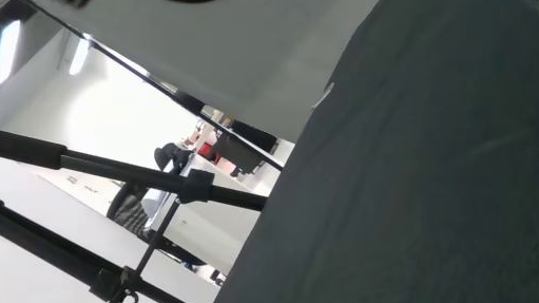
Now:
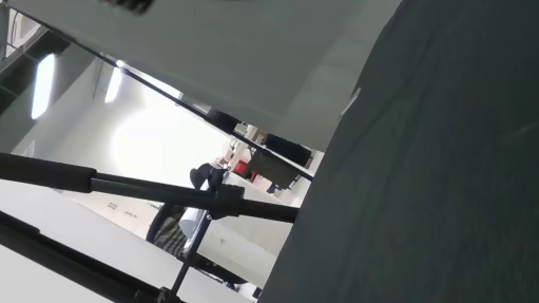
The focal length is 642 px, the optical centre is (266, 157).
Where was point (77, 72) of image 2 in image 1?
[43, 41]
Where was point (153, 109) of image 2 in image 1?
[118, 83]
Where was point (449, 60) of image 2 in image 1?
[423, 67]
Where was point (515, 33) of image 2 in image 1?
[487, 49]
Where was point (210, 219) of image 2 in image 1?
[179, 202]
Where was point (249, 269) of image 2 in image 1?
[209, 252]
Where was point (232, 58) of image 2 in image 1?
[207, 42]
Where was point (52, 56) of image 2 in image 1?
[17, 23]
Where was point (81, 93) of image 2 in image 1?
[46, 63]
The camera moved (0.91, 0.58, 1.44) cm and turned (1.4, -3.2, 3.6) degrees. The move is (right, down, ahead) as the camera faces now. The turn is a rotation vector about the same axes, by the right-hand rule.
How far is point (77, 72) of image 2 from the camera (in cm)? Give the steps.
In image 1: (43, 41)
Lens distortion: small
Without the rotation = (43, 41) rotated by (-1.4, 3.2, -3.6) degrees = (77, 72)
Shift in x = 77 - 77 = 0 px, too small to triangulate
Depth by eye ≈ 674.3 cm
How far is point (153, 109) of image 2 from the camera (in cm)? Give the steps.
In image 1: (118, 83)
Lens distortion: small
Without the rotation = (118, 83) rotated by (-1.4, 3.2, -3.6) degrees = (152, 108)
Shift in x = 152 - 153 = -1 px, too small to triangulate
Depth by eye ≈ 670.1 cm
